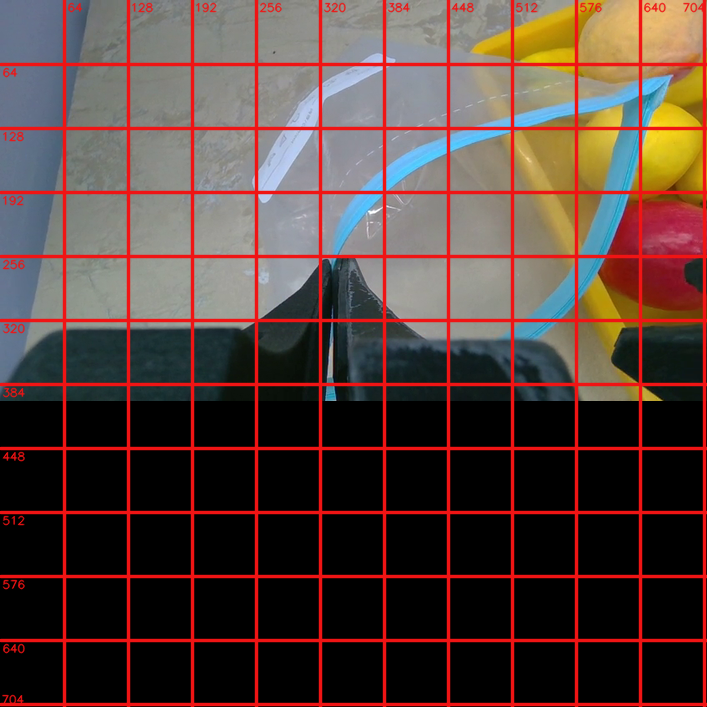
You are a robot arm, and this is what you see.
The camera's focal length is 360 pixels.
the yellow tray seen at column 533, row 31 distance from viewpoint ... 303mm.
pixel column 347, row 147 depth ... 371mm.
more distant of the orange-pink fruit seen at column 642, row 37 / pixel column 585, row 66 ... Pixel column 585, row 66.
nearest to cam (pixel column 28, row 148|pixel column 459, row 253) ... Pixel column 459, row 253.
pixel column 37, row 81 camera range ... 471mm.
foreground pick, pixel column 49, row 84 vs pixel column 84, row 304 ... Pixel column 84, row 304.
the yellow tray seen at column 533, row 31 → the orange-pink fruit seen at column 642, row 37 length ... 84mm.
